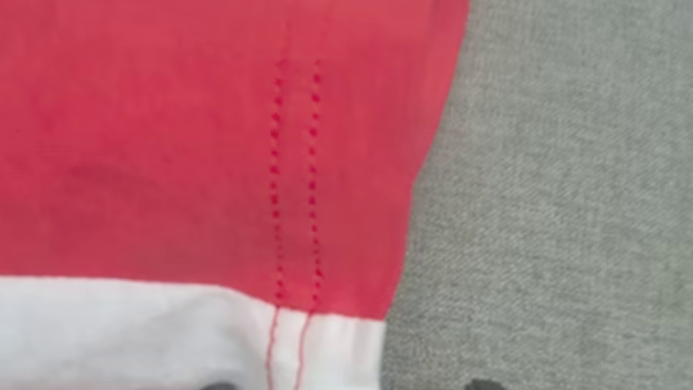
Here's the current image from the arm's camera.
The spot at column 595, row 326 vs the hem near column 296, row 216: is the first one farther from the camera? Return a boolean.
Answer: true
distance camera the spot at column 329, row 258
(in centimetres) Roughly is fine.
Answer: around 9 centimetres
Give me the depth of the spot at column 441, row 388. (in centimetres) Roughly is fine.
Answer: around 11 centimetres
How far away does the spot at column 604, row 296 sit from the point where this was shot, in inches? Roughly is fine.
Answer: around 5 inches
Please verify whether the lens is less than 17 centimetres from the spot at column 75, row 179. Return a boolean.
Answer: true
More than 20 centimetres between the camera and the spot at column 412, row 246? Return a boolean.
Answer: false
